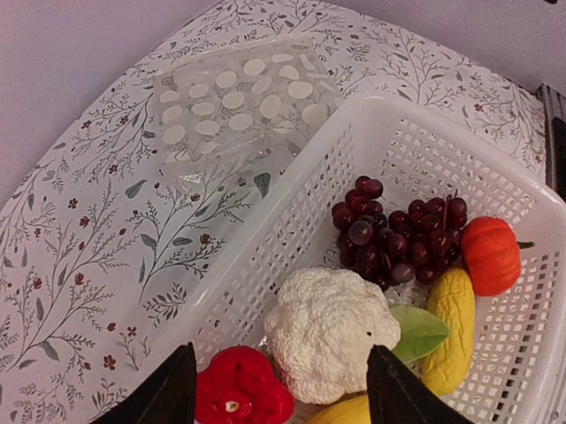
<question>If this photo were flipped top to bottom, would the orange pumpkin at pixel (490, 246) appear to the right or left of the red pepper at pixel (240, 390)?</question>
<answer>right</answer>
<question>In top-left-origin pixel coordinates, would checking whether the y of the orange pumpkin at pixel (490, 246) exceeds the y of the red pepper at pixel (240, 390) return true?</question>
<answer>no</answer>
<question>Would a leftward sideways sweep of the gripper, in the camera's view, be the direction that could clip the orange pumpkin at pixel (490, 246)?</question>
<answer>no</answer>
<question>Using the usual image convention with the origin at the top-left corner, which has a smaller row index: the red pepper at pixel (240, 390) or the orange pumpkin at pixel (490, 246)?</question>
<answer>the orange pumpkin</answer>
